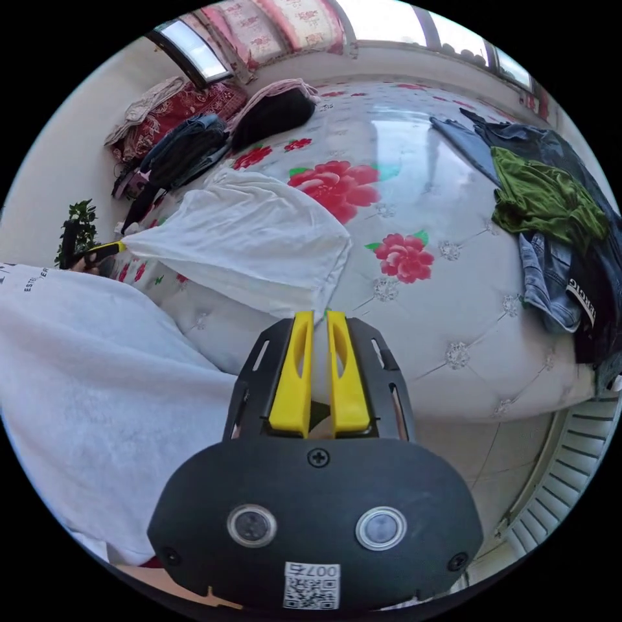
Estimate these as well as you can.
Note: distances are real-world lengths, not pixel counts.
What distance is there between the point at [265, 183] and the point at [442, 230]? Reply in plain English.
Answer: That's roughly 15.9 in.
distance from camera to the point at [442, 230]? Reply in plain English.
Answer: That's 8.9 in.
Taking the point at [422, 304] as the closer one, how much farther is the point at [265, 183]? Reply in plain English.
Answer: The gap is 6.3 in.
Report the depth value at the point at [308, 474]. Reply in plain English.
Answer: Looks like 1.6 in.
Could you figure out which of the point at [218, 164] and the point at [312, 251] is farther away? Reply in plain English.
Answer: The point at [218, 164] lies farther out.
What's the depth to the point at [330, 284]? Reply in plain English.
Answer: Looks like 10.0 in.
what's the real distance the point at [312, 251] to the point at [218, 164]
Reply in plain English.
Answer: Close to 27.5 in.
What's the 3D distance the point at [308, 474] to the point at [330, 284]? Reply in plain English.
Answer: It's about 9.2 in.
